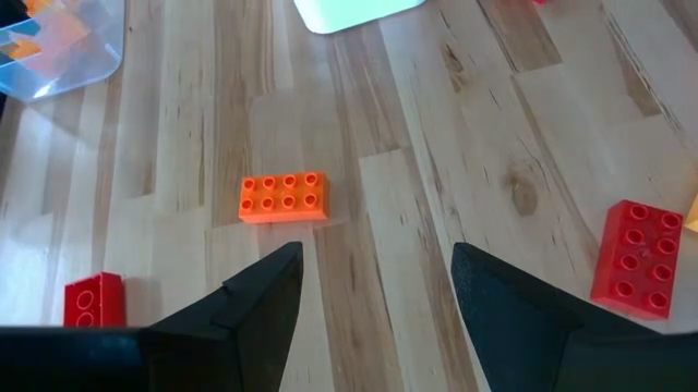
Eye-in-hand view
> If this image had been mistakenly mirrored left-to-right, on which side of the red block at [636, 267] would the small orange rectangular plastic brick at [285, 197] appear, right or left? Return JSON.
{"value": "right"}
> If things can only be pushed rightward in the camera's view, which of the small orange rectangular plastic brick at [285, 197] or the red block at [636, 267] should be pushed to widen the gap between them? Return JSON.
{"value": "the red block"}
